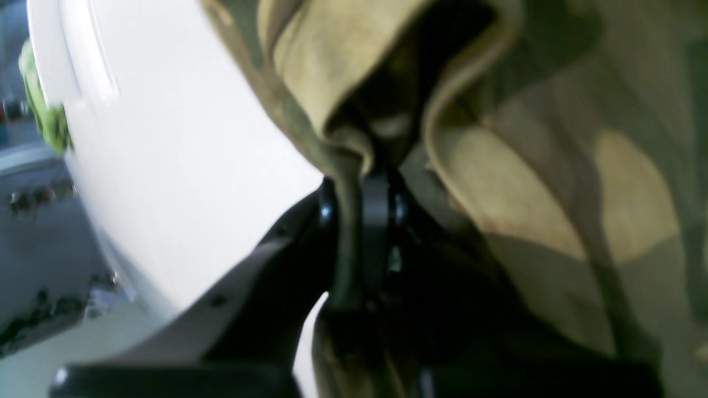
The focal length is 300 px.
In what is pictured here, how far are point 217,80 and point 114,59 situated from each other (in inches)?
7.65

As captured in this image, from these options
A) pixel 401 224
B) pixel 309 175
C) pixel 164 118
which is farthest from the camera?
pixel 164 118

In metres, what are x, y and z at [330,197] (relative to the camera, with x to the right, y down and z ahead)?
(-0.009, -0.002, 0.096)

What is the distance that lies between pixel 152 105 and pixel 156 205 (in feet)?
0.472

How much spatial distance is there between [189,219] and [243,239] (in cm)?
10.1

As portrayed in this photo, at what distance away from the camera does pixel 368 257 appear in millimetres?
96

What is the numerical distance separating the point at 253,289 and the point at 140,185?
39.9 cm

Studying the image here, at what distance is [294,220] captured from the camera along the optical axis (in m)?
0.092

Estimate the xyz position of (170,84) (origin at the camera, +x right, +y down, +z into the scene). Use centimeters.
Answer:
(-14.1, -8.7, 22.2)

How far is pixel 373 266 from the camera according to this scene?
97mm

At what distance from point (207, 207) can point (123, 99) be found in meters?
0.173

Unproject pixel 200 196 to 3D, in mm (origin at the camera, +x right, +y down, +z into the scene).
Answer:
(-134, -5, 253)

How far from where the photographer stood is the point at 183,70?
20.2 cm

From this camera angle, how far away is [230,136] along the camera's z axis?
0.625ft

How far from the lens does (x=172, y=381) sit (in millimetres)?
38

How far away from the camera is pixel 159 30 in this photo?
0.677 feet

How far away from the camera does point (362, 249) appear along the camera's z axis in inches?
3.78

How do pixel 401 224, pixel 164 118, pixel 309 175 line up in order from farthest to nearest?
pixel 164 118 → pixel 309 175 → pixel 401 224

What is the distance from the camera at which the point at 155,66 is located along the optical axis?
229 mm

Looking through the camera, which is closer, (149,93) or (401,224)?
(401,224)

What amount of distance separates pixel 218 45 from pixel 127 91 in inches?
7.58

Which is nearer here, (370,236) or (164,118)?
(370,236)

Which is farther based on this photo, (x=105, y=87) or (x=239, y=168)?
(x=105, y=87)
